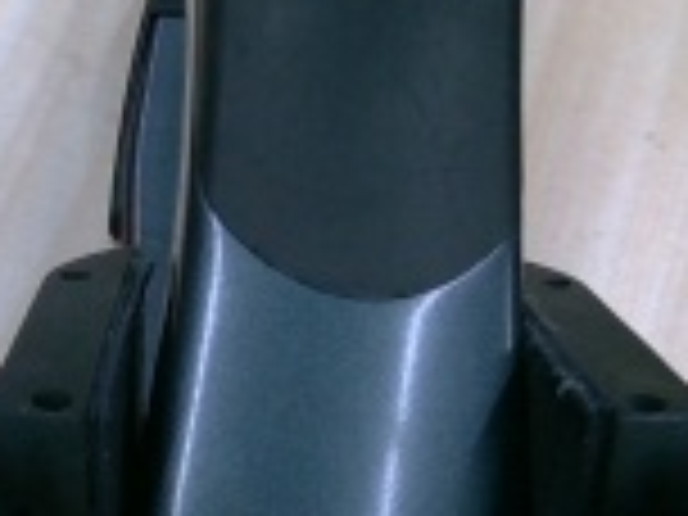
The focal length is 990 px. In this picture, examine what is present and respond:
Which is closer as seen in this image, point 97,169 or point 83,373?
point 83,373

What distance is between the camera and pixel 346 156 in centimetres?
9.2

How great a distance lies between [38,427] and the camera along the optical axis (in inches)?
2.93

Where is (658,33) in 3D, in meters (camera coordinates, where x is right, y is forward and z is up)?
(0.064, 0.213, 0.045)

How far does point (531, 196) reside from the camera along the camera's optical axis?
192mm

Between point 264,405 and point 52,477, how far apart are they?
2.0 cm

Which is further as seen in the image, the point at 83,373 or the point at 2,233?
the point at 2,233

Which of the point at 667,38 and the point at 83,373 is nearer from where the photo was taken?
the point at 83,373

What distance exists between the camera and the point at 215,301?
0.287ft

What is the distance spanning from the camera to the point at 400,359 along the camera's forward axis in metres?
0.088

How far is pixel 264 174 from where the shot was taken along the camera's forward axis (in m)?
0.091

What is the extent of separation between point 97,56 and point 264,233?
0.362 feet

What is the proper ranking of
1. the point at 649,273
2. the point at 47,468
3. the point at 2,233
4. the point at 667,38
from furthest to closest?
the point at 667,38 > the point at 649,273 > the point at 2,233 > the point at 47,468

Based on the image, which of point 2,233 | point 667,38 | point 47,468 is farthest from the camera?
point 667,38

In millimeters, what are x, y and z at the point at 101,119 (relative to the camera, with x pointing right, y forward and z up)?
(-45, 181, 25)

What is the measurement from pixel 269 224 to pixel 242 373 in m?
0.014

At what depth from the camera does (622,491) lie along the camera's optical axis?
0.261 feet

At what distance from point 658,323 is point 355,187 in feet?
0.366

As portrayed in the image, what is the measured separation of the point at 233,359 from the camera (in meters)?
0.086

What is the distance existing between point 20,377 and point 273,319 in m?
0.023

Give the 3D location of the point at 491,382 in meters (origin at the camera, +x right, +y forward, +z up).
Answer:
(0.013, 0.090, -0.011)

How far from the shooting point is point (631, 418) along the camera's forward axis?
78mm
